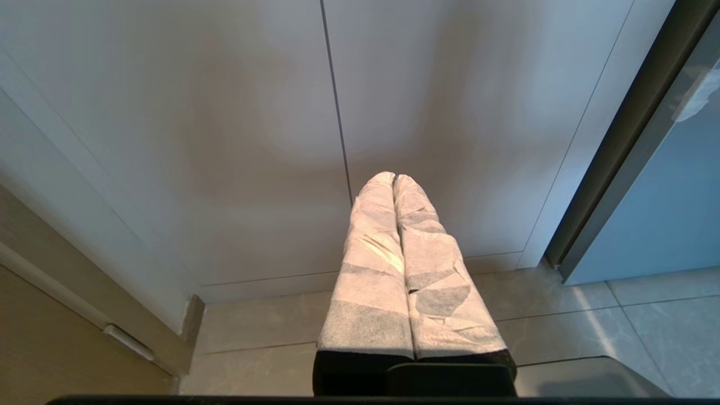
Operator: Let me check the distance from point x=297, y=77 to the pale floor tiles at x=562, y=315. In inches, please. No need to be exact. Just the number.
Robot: 38
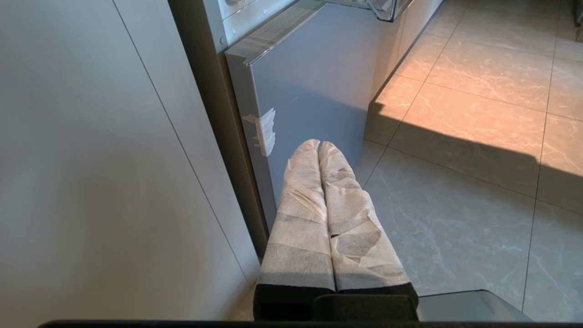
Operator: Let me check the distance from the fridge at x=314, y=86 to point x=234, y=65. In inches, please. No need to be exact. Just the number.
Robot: 9
